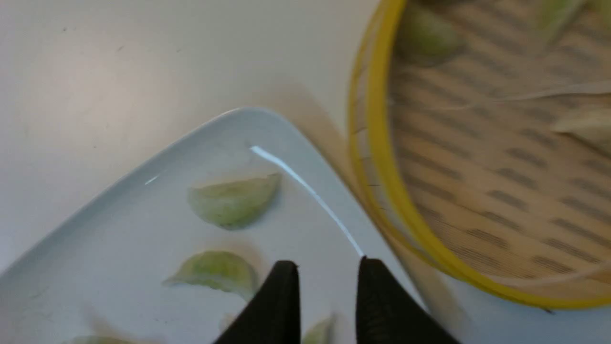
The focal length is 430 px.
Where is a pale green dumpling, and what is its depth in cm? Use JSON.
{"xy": [227, 204], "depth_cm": 29.2}
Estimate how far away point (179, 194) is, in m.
0.29
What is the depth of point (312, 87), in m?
0.30
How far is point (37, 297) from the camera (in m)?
0.28
